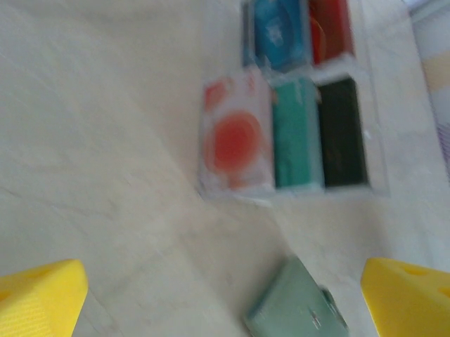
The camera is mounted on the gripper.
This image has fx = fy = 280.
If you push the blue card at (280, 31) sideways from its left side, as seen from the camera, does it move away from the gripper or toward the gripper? away from the gripper
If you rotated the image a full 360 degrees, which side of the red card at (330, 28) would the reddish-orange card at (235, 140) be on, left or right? left
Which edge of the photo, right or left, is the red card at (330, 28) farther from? left
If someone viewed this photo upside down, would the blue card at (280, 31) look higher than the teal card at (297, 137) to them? no
